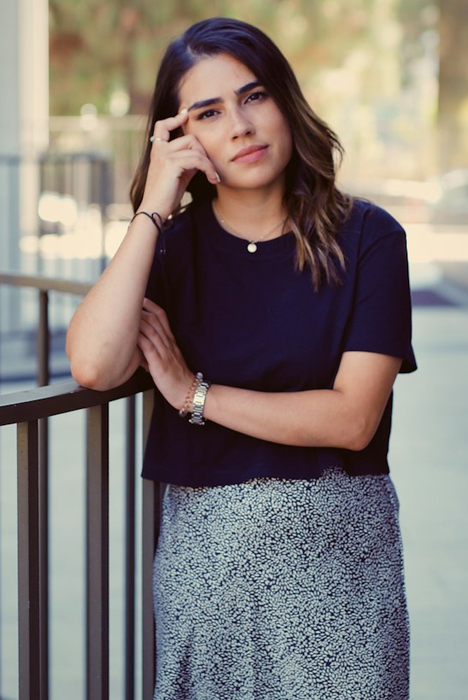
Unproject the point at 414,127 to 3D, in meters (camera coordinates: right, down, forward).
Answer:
(4.16, -5.13, 33.49)

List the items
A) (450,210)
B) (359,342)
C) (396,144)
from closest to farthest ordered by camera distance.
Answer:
(359,342)
(450,210)
(396,144)

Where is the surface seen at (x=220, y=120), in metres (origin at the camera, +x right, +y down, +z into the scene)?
(-0.02, -0.36, 2.30)

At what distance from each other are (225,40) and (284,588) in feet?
2.82

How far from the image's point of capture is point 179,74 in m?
2.34

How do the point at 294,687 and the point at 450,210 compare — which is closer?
the point at 294,687

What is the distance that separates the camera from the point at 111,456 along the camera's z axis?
23.6 ft

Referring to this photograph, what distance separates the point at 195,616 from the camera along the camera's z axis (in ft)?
7.53

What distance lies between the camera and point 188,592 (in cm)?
231

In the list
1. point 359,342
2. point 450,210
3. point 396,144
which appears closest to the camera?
point 359,342

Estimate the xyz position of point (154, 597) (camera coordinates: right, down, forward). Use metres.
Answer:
(-0.14, 0.42, 2.50)

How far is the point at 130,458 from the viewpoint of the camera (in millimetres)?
3252

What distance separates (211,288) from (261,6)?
23.2 metres

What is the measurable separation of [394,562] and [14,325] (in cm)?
781

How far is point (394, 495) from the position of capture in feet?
8.02

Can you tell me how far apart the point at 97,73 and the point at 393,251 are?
75.0 ft

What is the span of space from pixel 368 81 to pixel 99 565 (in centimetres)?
3048

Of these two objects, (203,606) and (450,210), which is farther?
(450,210)

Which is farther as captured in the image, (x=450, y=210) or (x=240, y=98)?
(x=450, y=210)

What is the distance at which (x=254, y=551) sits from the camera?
225cm

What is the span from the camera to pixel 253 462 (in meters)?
2.27

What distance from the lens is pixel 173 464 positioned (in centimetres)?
232

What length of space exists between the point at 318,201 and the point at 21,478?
25.2 inches
